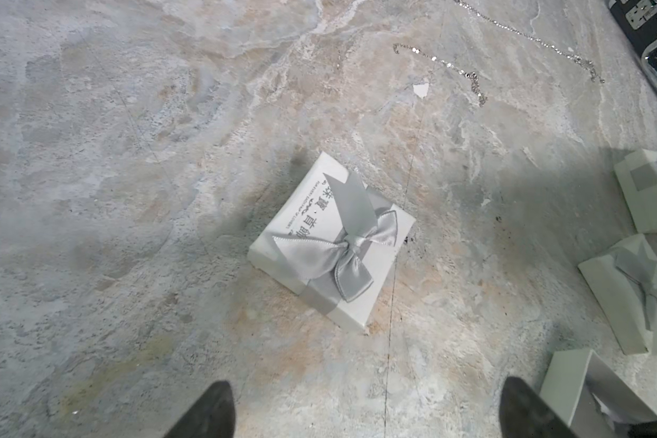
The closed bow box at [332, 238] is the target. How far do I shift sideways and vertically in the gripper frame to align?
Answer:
Left: 19 millimetres, then down: 28 millimetres.
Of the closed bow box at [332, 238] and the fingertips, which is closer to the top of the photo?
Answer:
The closed bow box at [332, 238].
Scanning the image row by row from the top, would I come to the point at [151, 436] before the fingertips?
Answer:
No.
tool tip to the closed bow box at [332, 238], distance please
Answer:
113 millimetres.
